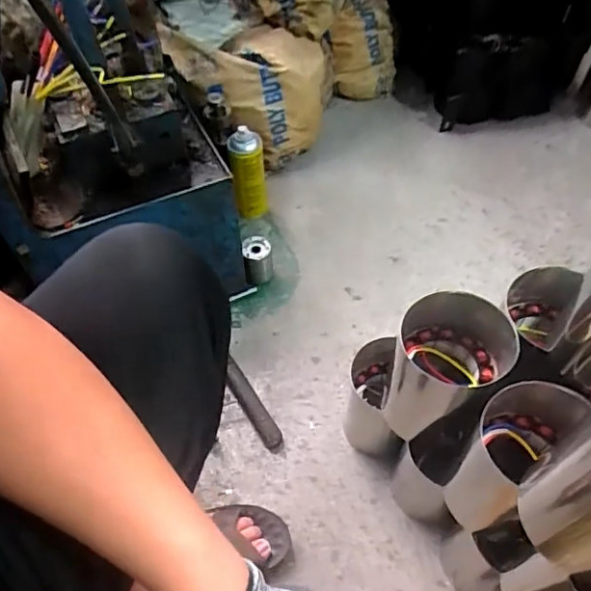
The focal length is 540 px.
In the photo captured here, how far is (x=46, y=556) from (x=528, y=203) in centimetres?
108.4

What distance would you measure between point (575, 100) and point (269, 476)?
113.9 centimetres

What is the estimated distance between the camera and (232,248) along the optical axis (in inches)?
36.53

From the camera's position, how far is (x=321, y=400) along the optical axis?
882 mm

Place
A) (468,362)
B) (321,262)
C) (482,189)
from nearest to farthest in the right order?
1. (468,362)
2. (321,262)
3. (482,189)

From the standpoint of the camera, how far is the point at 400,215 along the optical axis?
1129mm

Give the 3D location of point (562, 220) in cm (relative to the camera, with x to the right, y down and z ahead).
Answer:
(52.9, -13.9, 113.9)

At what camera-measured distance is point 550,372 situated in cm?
58.5

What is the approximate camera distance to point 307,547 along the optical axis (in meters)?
0.733

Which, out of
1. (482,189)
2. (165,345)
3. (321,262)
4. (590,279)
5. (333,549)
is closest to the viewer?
(165,345)

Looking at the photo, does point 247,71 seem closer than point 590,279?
No

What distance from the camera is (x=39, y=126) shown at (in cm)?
77.4

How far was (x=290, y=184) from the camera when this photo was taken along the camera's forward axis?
1178 mm

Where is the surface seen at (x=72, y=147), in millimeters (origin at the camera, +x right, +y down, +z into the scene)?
(-290, -186, 735)

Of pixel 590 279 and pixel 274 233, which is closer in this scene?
pixel 590 279

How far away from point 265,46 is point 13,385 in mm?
988

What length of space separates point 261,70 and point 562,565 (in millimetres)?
967

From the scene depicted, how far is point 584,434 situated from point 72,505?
0.358m

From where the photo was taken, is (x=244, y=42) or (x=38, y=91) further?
(x=244, y=42)

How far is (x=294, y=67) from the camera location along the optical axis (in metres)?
1.099

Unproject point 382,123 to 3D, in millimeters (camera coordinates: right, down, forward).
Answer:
(196, -380, 1337)

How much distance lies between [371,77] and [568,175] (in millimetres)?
484

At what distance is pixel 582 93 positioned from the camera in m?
1.333
